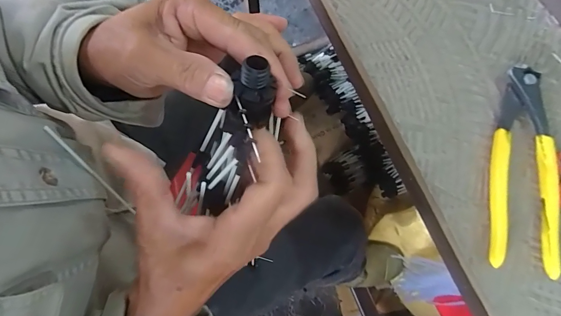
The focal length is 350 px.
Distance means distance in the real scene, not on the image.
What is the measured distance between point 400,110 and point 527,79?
0.352 feet

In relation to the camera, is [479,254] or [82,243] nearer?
[82,243]

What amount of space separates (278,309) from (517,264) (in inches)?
32.76

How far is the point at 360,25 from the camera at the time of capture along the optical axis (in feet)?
1.016

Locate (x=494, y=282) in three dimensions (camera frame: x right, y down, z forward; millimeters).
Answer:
(154, 90, 253)

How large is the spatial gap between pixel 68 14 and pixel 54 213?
12.1 cm

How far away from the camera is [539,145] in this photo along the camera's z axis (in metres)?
0.274

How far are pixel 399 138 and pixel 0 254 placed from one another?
0.873ft

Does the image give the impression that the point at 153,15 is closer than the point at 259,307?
Yes

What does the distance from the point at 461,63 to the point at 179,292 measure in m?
0.286

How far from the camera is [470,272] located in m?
0.259

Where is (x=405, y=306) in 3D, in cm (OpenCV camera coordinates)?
(33.9, 40.3, 95.7)

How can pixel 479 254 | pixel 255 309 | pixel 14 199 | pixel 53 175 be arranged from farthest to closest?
1. pixel 255 309
2. pixel 479 254
3. pixel 53 175
4. pixel 14 199

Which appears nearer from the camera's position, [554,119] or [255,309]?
[554,119]

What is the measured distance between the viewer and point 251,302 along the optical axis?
43.5 centimetres

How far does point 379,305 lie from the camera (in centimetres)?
96.9

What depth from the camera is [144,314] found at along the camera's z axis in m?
0.209

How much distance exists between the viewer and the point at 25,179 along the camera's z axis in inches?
7.42

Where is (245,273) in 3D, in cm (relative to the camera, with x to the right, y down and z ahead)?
(-4.2, 14.1, 43.1)

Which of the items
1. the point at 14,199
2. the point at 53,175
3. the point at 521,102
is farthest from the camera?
the point at 521,102

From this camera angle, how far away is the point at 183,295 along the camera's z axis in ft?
0.658

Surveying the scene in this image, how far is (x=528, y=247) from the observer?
26.3 cm

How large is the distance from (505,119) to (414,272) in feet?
1.706
